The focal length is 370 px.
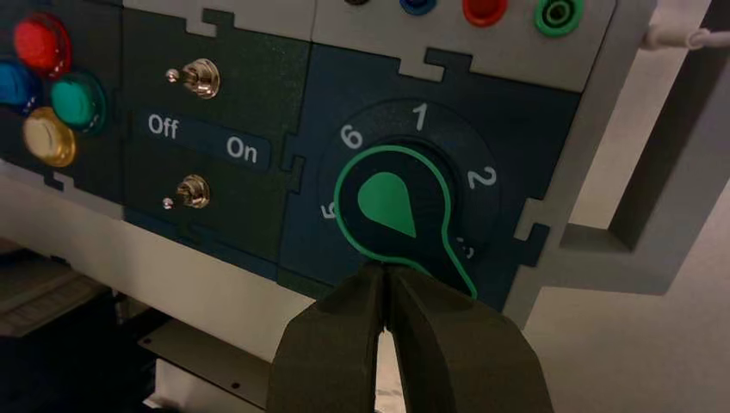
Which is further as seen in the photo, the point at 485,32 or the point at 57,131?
the point at 57,131

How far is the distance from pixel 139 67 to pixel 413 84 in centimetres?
13.4

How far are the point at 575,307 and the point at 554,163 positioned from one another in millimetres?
126

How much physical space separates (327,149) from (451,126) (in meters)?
0.051

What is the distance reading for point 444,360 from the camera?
0.229 ft

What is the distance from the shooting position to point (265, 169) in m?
0.164

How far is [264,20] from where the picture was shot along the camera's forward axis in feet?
0.485

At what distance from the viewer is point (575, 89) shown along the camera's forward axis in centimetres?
11.8

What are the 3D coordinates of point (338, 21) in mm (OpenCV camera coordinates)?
(-8, -71, 138)

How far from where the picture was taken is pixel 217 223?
18.1 cm

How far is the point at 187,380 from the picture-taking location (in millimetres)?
488

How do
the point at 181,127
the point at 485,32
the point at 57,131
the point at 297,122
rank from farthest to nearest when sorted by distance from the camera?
the point at 57,131 → the point at 181,127 → the point at 297,122 → the point at 485,32

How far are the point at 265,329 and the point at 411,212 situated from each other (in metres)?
0.226

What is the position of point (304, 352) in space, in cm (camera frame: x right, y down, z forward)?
(-1.1, 2.9, 7.2)

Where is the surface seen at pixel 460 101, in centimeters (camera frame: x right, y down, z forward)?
(3.6, -3.9, 13.1)

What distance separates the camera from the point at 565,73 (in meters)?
0.118

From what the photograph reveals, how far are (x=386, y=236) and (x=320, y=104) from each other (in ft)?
0.200

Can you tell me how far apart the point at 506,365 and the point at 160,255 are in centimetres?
32.6

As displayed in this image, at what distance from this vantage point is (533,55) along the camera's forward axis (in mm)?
120

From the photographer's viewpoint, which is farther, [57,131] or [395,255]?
[57,131]

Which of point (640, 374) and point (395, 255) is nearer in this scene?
point (395, 255)

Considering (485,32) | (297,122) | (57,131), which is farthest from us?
(57,131)

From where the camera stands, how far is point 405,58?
133mm
